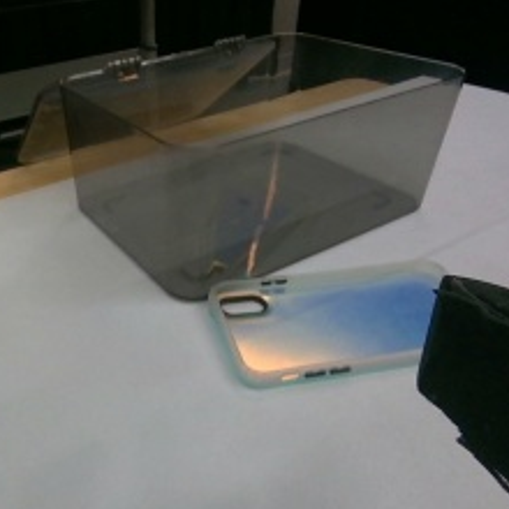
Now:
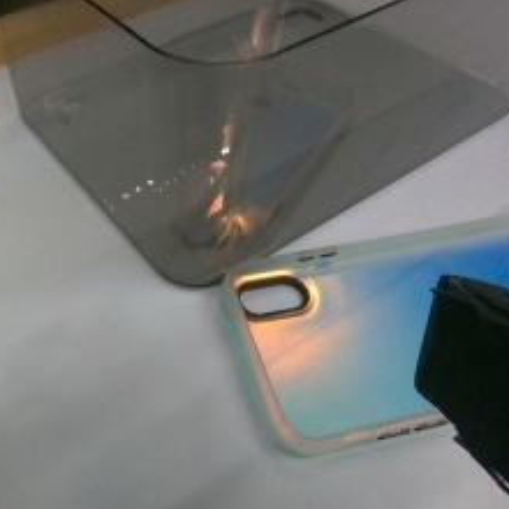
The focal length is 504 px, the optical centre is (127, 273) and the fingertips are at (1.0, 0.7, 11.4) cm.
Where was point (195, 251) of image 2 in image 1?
[193, 281]
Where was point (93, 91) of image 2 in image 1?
[131, 191]
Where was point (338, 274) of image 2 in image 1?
[290, 294]
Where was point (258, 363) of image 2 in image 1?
[231, 340]
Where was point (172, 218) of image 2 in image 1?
[179, 263]
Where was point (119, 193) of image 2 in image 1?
[144, 249]
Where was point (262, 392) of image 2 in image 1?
[232, 355]
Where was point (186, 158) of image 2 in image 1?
[189, 230]
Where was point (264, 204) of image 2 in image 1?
[240, 256]
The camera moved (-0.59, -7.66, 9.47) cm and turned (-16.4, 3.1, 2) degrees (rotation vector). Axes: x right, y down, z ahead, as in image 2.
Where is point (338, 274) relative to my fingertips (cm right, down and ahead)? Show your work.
Same point in image 1: (290, 294)
Lens distortion: small
Corrected for the turn = (290, 294) rotated by (16.4, -3.1, -2) degrees = (263, 143)
Disparity in y = 143 - 274 = -131 px
Pixels from centre = 143 - 273 = -130 px
Depth = (focal length · move down - pixels from centre · move ahead) / disparity = (504 · (-7.66) - (-130) · 9.47) / (-131) = (-3860.64 - (-1231.1)) / (-131) = -2629.54 / (-131) = 20.1 cm
Right of the camera = (x - centre x) · depth / focal length = (338 - 127) · 20.1 / 504 = 8.4 cm
Down from the camera = (y - centre y) · depth / focal length = (274 - 273) · 20.1 / 504 = 0.0 cm
From the fingertips = (right, down, depth) - fingertips = (8.4, 0.0, 20.1) - (1.0, 0.7, 11.4) = (7.4, -0.7, 8.7) cm
Between the fingers? no
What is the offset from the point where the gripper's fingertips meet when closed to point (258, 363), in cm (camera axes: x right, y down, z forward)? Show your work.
Same point in image 1: (231, 340)
Lens distortion: small
Corrected for the turn = (231, 340) rotated by (16.4, -3.1, -2) degrees = (203, 192)
Disparity in y = 192 - 363 = -171 px
Pixels from centre = 192 - 273 = -81 px
Depth = (focal length · move down - pixels from centre · move ahead) / disparity = (504 · (-7.66) - (-81) · 9.47) / (-171) = (-3860.64 - (-767.07)) / (-171) = -3093.57 / (-171) = 18.1 cm
Right of the camera = (x - centre x) · depth / focal length = (258 - 127) · 18.1 / 504 = 4.7 cm
Down from the camera = (y - centre y) · depth / focal length = (363 - 273) · 18.1 / 504 = 3.2 cm
From the fingertips = (right, down, depth) - fingertips = (4.7, 3.2, 18.1) - (1.0, 0.7, 11.4) = (3.7, 2.5, 6.7) cm
Between the fingers? no
